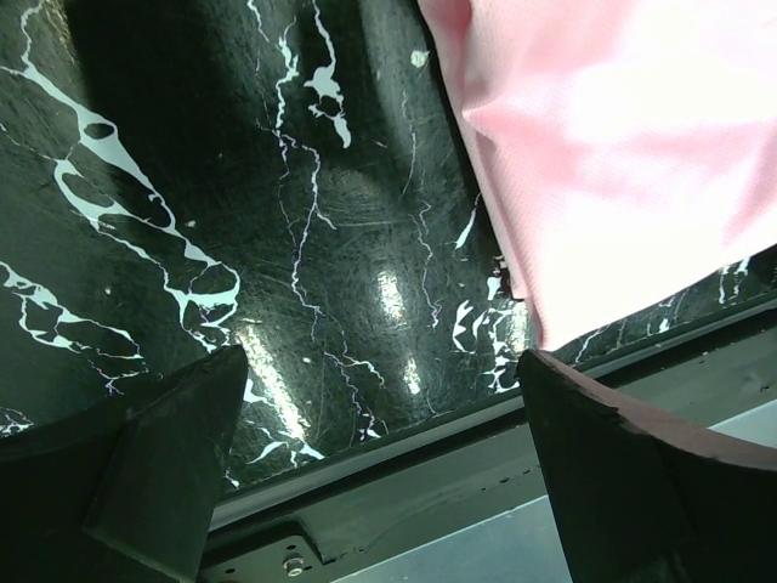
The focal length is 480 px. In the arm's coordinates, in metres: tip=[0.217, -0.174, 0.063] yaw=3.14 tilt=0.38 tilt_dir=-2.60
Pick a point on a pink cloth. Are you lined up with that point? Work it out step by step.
Pink cloth: at (619, 118)
Spot straight below the gripper: (342, 263)
Offset right in the image ≈ 0.092 m
Offset up in the image ≈ 0.057 m
Image right, in the arm's axes = (cos(yaw), sin(yaw)) = (cos(3.14), sin(3.14)) = (-1.000, 0.002)
Image up, in the arm's axes = (-sin(yaw), cos(yaw)) = (-0.002, -1.000)
Move = offset right × image right + offset up × image up = 0.092 × (-1.000, 0.002) + 0.057 × (-0.002, -1.000) = (-0.092, -0.057) m
New position = tip + move = (0.217, -0.174) + (-0.092, -0.057) = (0.125, -0.231) m
Distance to move = √((-0.092)² + (-0.057)²) = 0.108 m
Lined up (within 0.02 m)? 0.108 ≥ 0.02, so no
